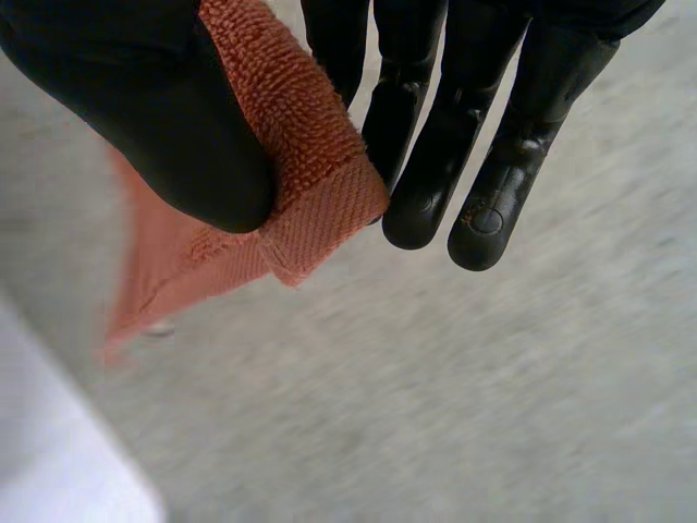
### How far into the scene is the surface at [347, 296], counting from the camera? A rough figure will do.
596 mm

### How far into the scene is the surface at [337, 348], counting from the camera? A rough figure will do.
600 mm

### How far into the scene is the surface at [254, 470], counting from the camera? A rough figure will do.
605 mm

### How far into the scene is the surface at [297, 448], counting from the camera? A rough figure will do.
607 mm

